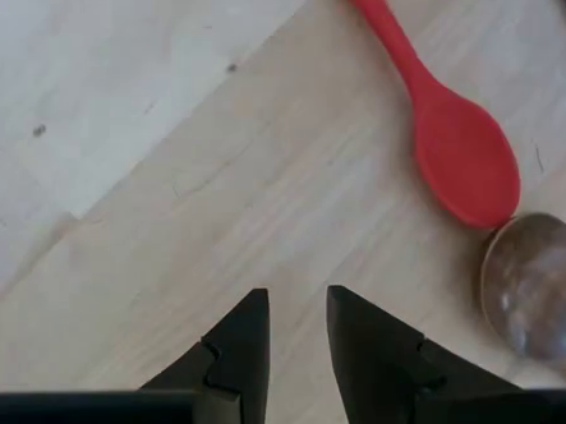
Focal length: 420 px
(1) left/right + up/down from the gripper axis to the red spoon seen at (x=466, y=162)
(in cm)
Solution: 8.2 to the right, then 2.1 up
(2) Distance between end-effector fingertips and the wooden spoon seen at (x=538, y=287)? (in cm)
Solution: 12.9
(3) Determine the axial distance between the fingertips and the red spoon seen at (x=466, y=162). (in cm)
Solution: 8.3
